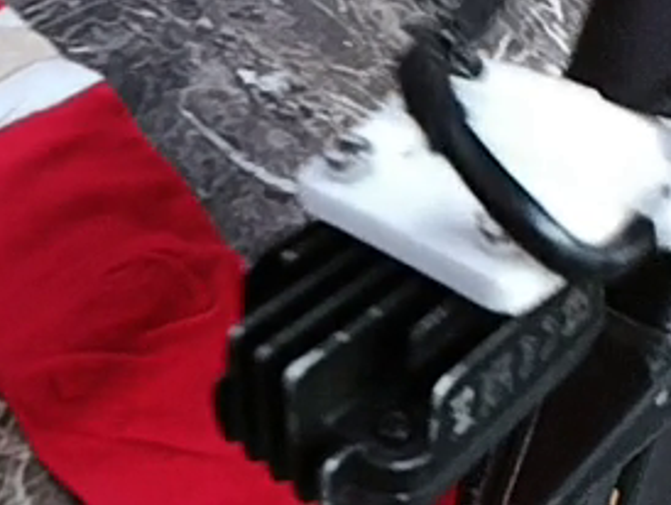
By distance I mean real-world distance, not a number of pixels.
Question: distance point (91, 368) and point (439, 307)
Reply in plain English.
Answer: The segment joining point (91, 368) and point (439, 307) has a length of 11.7cm.

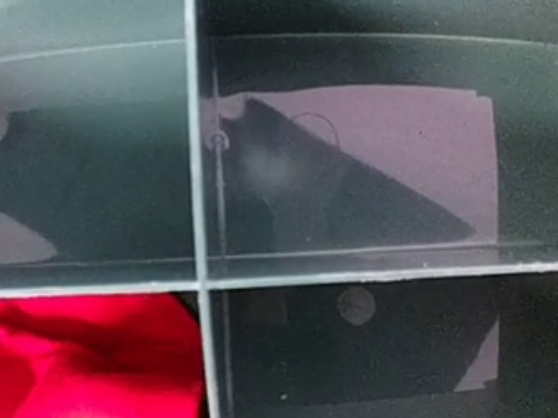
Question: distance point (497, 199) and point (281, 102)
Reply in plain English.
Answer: The segment joining point (497, 199) and point (281, 102) has a length of 7.9cm.

